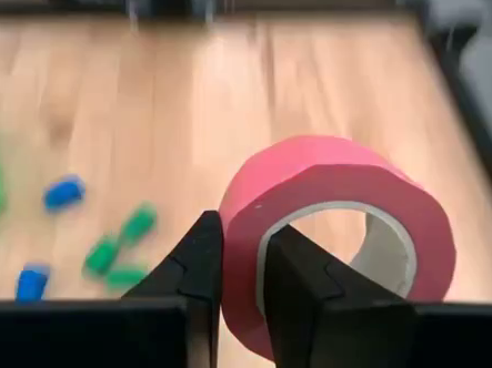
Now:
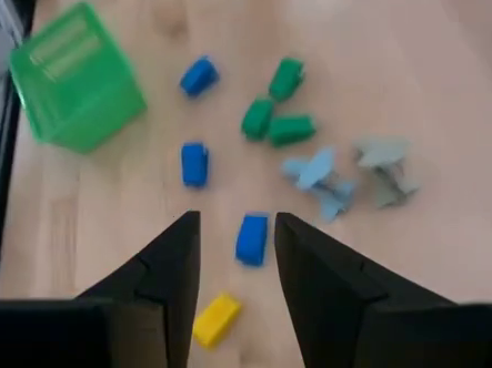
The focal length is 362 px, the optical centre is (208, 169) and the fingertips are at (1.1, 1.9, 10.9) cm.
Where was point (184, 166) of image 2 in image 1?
[20, 289]
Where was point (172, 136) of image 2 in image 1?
[20, 246]
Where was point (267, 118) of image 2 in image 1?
[109, 260]
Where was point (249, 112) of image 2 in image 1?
[95, 250]
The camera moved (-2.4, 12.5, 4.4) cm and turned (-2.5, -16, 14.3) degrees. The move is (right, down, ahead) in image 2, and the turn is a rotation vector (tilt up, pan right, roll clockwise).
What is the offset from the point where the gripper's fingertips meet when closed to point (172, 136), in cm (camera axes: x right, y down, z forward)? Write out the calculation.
In image 1: (20, 246)
Lens distortion: small
Corrected for the turn = (20, 246) rotated by (2.5, 16, -14.3) degrees = (155, 252)
Disparity in y = 252 - 136 = 116 px
Pixels from centre = 252 - 169 = 83 px
Depth = (focal length * move down - pixels from centre * move ahead) / disparity = (362 * 12.5 - 83 * 4.4) / 116 = (4525 - 365.2) / 116 = 4159.8 / 116 = 35.9 cm
Right of the camera = (x - centre x) * depth / focal length = (172 - 208) * 35.9 / 362 = -3.6 cm
Down from the camera = (y - centre y) * depth / focal length = (136 - 169) * 35.9 / 362 = -3.3 cm
Offset = (right, down, depth) - fingertips = (-3.6, -3.3, 35.9) - (1.1, 1.9, 10.9) = (-4.7, -5.2, 25.0) cm
If I closed now, would that point be between the fingertips? no
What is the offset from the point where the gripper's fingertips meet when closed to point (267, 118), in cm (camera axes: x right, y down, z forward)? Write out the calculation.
In image 1: (109, 260)
Lens distortion: small
Corrected for the turn = (109, 260) rotated by (2.5, 16, -14.3) degrees = (234, 250)
Disparity in y = 250 - 118 = 132 px
Pixels from centre = 250 - 169 = 81 px
Depth = (focal length * move down - pixels from centre * move ahead) / disparity = (362 * 12.5 - 81 * 4.4) / 132 = (4525 - 356.4) / 132 = 4168.6 / 132 = 31.6 cm
Right of the camera = (x - centre x) * depth / focal length = (267 - 208) * 31.6 / 362 = 5.2 cm
Down from the camera = (y - centre y) * depth / focal length = (118 - 169) * 31.6 / 362 = -4.5 cm
Offset = (right, down, depth) - fingertips = (5.2, -4.5, 31.6) - (1.1, 1.9, 10.9) = (4.1, -6.4, 20.7) cm
If I closed now, would that point be between the fingertips? no
